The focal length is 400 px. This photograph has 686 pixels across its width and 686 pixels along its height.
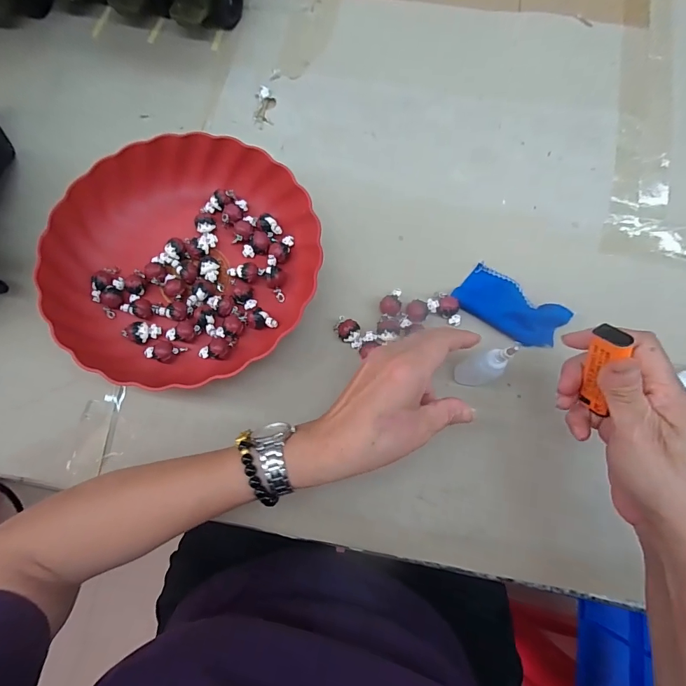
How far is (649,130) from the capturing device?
47.5cm

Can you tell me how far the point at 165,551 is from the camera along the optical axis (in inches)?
18.16

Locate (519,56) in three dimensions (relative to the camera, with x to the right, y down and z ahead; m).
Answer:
(0.197, -0.324, 0.489)

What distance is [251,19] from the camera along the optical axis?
0.502m

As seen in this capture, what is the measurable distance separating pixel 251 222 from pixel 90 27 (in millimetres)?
367

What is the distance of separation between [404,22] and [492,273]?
338 mm

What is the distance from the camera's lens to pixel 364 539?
33.9 centimetres

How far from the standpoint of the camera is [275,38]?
49.2cm

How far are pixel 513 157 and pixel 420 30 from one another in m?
0.196

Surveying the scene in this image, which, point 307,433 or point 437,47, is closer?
point 307,433

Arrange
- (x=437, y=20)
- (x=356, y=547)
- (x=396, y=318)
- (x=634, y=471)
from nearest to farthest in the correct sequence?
(x=634, y=471)
(x=356, y=547)
(x=396, y=318)
(x=437, y=20)

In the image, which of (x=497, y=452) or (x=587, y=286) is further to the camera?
(x=587, y=286)

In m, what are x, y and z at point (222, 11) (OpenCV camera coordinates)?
(-0.145, -0.390, 0.477)

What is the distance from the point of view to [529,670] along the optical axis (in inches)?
28.31

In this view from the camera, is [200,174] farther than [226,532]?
No

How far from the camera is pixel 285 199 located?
384mm

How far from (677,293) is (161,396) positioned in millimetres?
494

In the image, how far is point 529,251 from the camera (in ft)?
1.379

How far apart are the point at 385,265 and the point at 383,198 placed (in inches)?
3.02

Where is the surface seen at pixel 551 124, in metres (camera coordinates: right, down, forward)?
(0.226, -0.239, 0.473)

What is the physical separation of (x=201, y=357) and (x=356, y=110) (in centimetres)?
33.0

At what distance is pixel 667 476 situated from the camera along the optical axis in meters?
0.251

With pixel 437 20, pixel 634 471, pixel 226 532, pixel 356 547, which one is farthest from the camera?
pixel 437 20
